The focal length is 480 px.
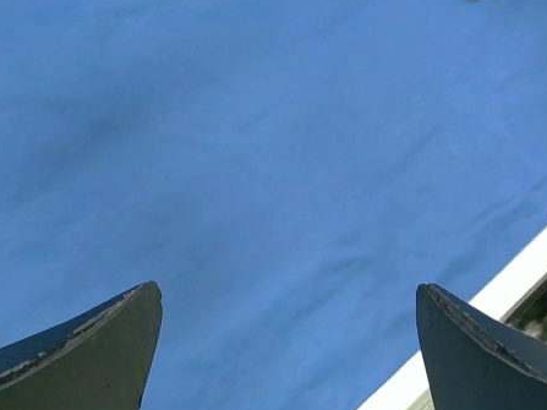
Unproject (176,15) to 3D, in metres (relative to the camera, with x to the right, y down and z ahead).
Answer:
(-0.061, -0.121, 0.319)

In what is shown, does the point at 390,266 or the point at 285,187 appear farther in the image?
the point at 390,266

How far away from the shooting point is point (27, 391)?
0.080 meters

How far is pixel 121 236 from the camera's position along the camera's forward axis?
1.036 ft

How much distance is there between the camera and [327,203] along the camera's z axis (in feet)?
1.260

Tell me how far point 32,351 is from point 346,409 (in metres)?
0.380

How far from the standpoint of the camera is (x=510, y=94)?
46.7 centimetres

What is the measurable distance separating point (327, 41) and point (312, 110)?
0.054 meters

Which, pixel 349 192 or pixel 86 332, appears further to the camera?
pixel 349 192

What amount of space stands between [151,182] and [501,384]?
0.273m

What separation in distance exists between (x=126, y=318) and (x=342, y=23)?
0.315m

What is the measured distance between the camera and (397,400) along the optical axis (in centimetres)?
45.4

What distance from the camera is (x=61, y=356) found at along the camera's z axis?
0.091 meters

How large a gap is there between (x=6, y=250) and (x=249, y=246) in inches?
6.05

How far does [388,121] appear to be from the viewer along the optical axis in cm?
40.3

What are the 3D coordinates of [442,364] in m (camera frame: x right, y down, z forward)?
(0.043, 0.040, 0.117)

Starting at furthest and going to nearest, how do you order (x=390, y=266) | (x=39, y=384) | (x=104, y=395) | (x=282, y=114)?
(x=390, y=266) > (x=282, y=114) > (x=104, y=395) > (x=39, y=384)

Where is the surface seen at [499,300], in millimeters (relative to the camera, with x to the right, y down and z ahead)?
(249, 104, 506)

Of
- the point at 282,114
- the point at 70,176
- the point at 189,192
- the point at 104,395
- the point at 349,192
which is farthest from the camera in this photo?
the point at 349,192

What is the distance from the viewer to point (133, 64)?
1.018ft

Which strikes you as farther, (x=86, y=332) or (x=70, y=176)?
(x=70, y=176)

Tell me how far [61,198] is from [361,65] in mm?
241

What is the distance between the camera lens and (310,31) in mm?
362
